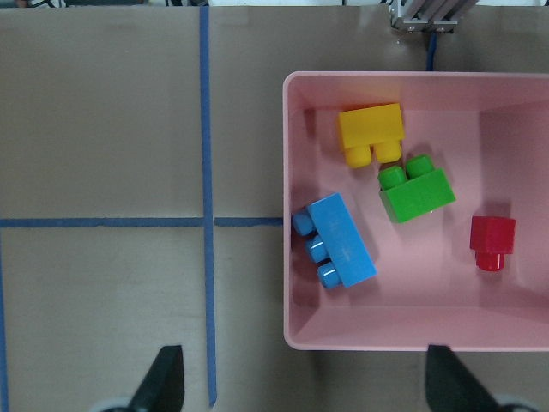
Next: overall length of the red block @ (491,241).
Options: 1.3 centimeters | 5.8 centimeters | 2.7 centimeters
5.8 centimeters
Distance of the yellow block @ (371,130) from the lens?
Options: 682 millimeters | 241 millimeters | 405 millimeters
405 millimeters
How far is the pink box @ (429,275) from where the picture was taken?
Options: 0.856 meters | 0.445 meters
0.445 meters
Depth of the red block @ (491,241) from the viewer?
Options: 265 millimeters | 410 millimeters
410 millimeters
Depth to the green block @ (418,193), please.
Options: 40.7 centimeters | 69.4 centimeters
40.7 centimeters
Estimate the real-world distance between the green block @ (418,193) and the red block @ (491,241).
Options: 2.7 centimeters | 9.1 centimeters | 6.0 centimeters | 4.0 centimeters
9.1 centimeters
